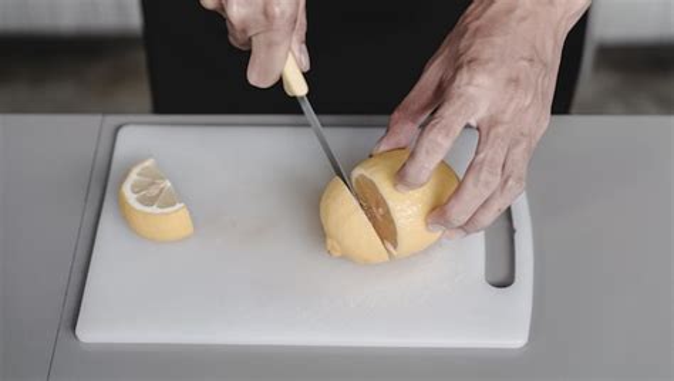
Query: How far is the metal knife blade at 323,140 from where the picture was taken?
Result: 965 mm.
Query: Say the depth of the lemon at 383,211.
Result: 939 mm.
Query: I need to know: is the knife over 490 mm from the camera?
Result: Yep.
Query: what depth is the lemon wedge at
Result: 971 mm.
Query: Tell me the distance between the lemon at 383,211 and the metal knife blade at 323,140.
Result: 66 mm.
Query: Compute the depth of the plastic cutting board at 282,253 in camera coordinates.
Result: 972 mm.
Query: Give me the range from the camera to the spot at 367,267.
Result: 962 mm.
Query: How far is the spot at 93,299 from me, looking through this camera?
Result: 950 mm.
